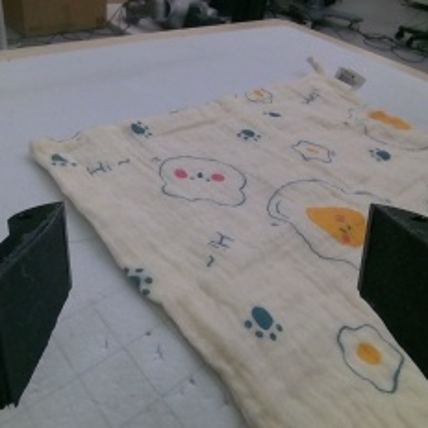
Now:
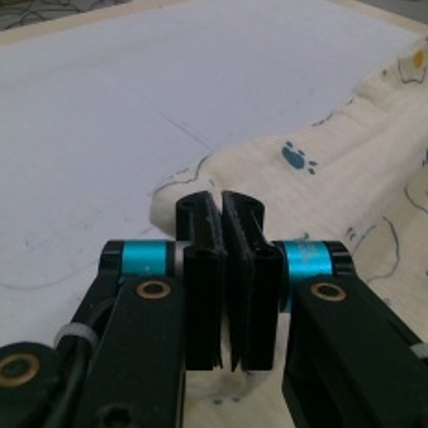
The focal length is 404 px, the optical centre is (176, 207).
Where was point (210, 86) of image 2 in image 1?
[225, 101]
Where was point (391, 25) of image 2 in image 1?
[390, 67]
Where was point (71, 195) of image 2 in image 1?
[101, 174]
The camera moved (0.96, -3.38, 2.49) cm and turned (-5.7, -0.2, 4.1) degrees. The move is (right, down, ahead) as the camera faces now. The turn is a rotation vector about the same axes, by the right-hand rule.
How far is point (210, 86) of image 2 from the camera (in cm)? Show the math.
Same point in image 1: (225, 101)
Lens distortion: small
Without the rotation = (225, 101) rotated by (5.7, 0.2, -4.1) degrees = (219, 53)
Disparity in y = 53 − 86 = -33 px
Pixels from centre = 53 − 207 = -154 px
Depth = (focal length × move down − pixels from centre × move ahead) ÷ disparity = (404 × (-3.38) − (-154) × 2.49) ÷ (-33) = (-1365.52 − (-383.46)) ÷ (-33) = -982.06 ÷ (-33) = 29.8 cm
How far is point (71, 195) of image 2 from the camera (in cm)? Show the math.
Same point in image 1: (101, 174)
Lens distortion: small
Without the rotation = (101, 174) rotated by (5.7, 0.2, -4.1) degrees = (98, 139)
Disparity in y = 139 − 195 = -56 px
Pixels from centre = 139 − 207 = -68 px
Depth = (focal length × move down − pixels from centre × move ahead) ÷ disparity = (404 × (-3.38) − (-68) × 2.49) ÷ (-56) = (-1365.52 − (-169.32)) ÷ (-56) = -1196.2 ÷ (-56) = 21.4 cm
